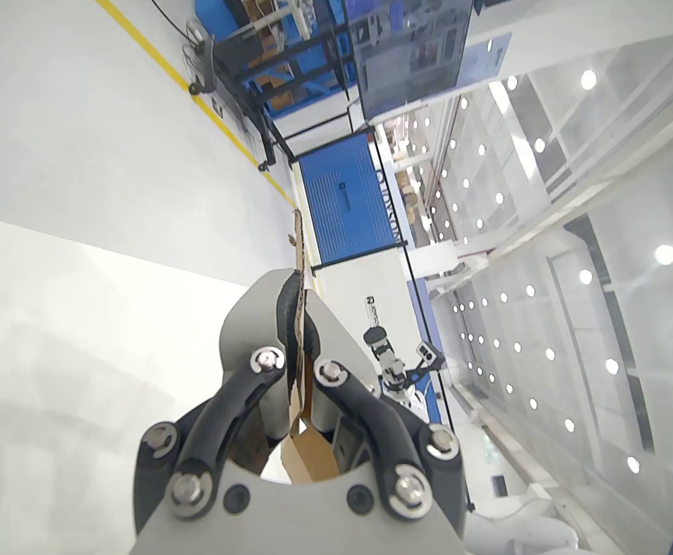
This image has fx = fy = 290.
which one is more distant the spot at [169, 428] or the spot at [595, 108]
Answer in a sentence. Given the spot at [169, 428] and the spot at [595, 108], the farther one from the lens is the spot at [595, 108].
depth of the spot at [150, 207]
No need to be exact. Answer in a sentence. The range from the camera to the spot at [150, 207] is 1.2 meters.
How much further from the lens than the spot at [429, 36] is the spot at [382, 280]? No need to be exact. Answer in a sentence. The depth of the spot at [382, 280] minus the depth of the spot at [429, 36] comes out to 1.4 meters.
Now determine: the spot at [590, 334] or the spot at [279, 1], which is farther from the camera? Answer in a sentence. Between the spot at [590, 334] and the spot at [279, 1], the one lying at greater depth is the spot at [590, 334].
